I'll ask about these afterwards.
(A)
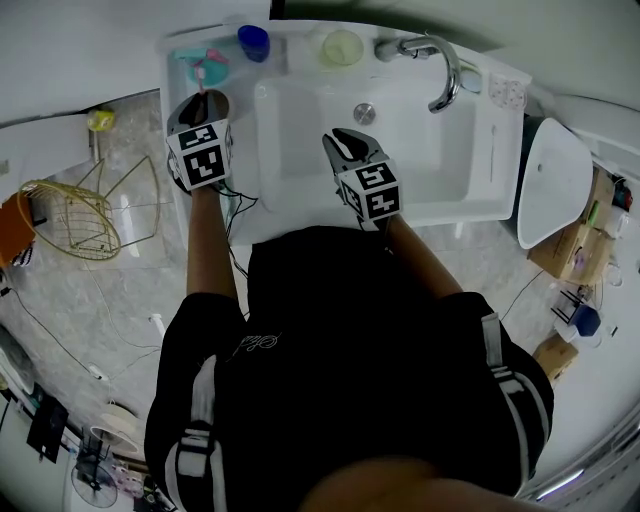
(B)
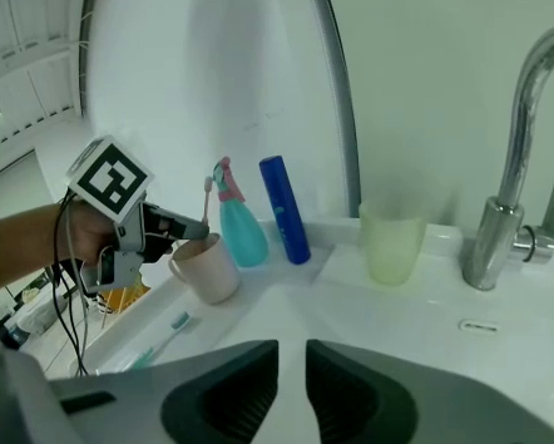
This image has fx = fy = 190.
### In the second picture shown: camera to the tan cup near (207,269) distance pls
26 centimetres

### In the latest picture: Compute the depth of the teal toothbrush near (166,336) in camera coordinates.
24 centimetres

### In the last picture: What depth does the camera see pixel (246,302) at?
27 centimetres

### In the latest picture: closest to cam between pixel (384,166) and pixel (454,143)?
Pixel (454,143)

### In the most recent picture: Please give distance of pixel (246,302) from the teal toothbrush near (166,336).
14 centimetres

